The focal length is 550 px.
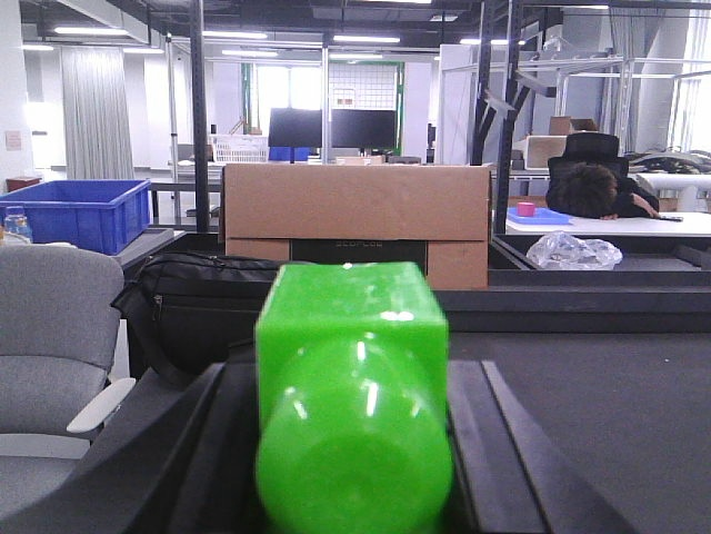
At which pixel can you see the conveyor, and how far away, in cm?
[600,413], 69.0 cm

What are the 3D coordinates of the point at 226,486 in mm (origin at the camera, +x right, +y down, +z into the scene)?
(-17, 36, 81)

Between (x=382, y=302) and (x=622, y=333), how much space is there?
3.261 ft

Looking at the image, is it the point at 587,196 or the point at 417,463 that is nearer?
the point at 417,463

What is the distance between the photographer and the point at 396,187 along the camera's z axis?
0.92 m

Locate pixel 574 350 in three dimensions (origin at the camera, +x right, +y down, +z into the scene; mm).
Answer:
(370, 172, 878)

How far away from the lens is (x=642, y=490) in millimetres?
548

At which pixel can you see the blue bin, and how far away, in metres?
(73, 213), 1.420 metres

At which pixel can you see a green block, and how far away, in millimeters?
(352,323), 88 millimeters

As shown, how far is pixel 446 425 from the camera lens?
8.5 cm

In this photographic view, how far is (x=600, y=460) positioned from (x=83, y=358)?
3.183 ft

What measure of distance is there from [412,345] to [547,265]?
164.4 centimetres

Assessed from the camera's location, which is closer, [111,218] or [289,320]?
[289,320]

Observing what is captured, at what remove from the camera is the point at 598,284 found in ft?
3.94

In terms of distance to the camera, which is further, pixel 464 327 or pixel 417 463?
pixel 464 327

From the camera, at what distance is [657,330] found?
955mm

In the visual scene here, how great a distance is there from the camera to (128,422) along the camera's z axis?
2.170ft

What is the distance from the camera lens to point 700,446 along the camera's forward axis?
24.38 inches

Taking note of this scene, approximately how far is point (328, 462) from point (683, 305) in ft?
3.44

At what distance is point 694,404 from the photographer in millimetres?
715
